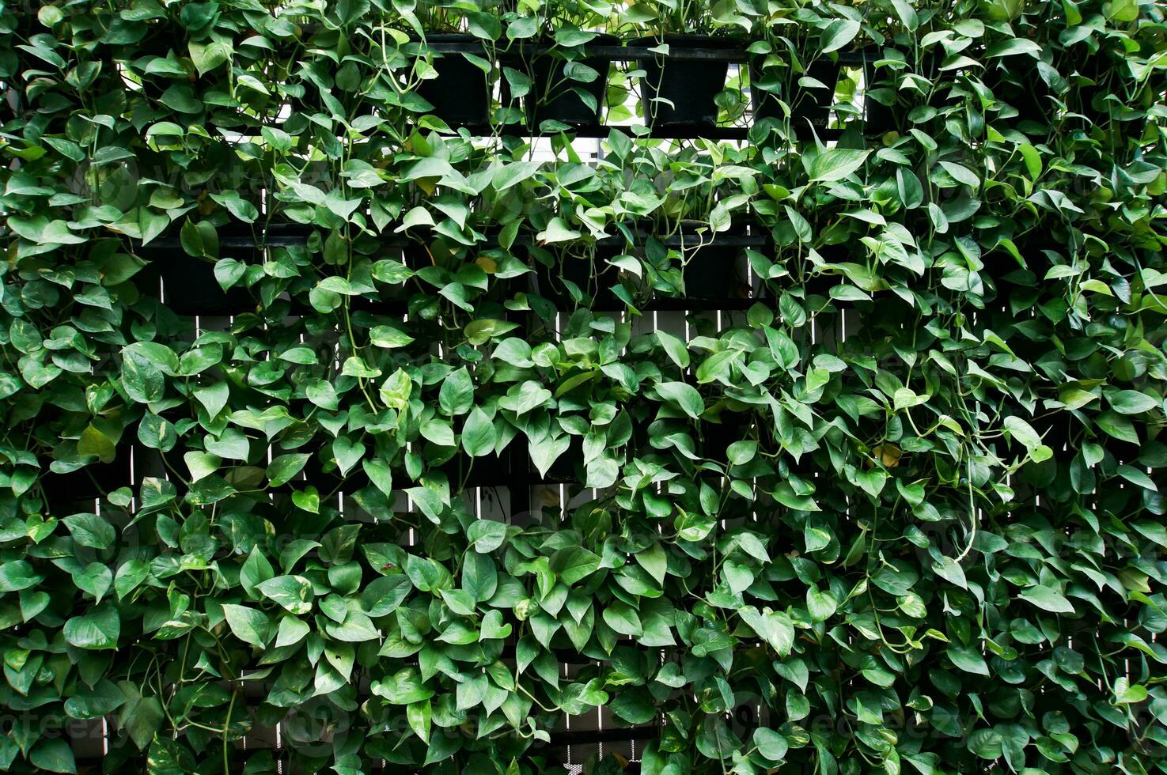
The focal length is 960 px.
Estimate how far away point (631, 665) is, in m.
1.41
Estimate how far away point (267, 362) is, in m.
1.36
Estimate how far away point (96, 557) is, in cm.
136.4
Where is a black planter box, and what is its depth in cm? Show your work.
Location: (198, 274)
Edges: (134, 281), (262, 260)
Apparent size = √((262 - 134)² + (281 - 260)²) = 130 px
Real size ≈ 19.0 cm
Depth = focal length · real size / apparent size = 960 · 19.0 / 130 = 140.3 cm
